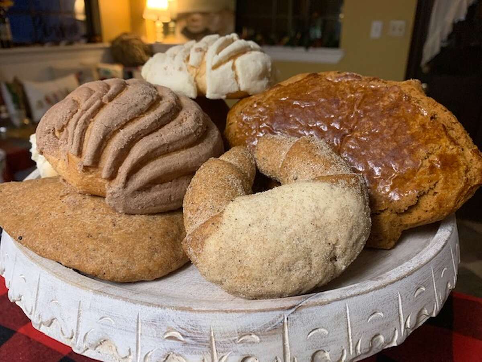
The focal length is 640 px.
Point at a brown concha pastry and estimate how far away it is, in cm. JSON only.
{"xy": [128, 144], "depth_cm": 40.4}
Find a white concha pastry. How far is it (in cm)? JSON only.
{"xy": [212, 68], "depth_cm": 49.5}
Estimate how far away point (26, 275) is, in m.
0.383
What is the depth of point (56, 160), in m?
0.420
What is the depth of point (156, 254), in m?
0.397
